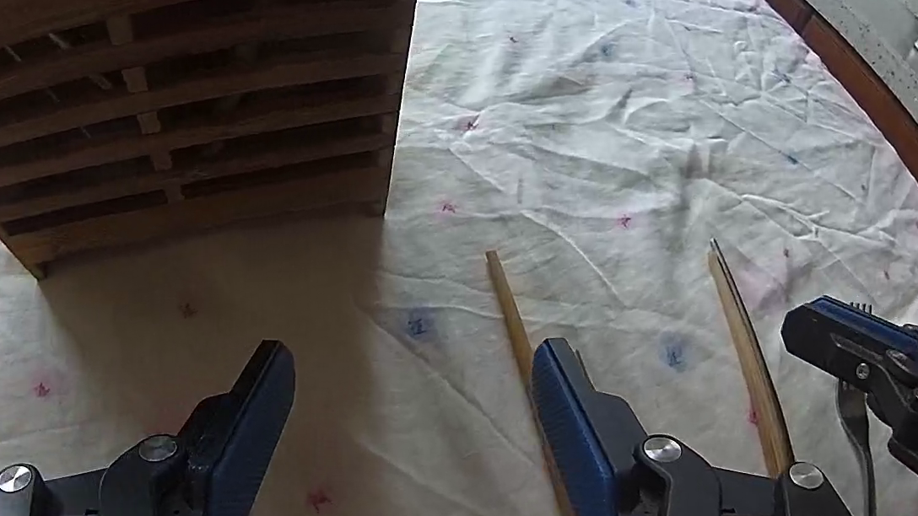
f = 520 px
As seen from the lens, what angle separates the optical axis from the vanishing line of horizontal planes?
57 degrees

